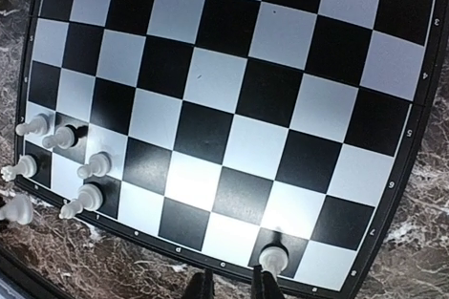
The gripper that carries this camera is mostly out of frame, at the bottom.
Am I, at my fingertips, closer than 60mm to the small white plastic pawn located at 90,200?
[A] No
[B] Yes
-> A
how far to the chessboard located at 236,42 from gripper tips in each direction
[A] right by 2mm, then down by 49mm, then forward by 117mm
[B] right by 2mm, then up by 49mm, then forward by 117mm
-> B
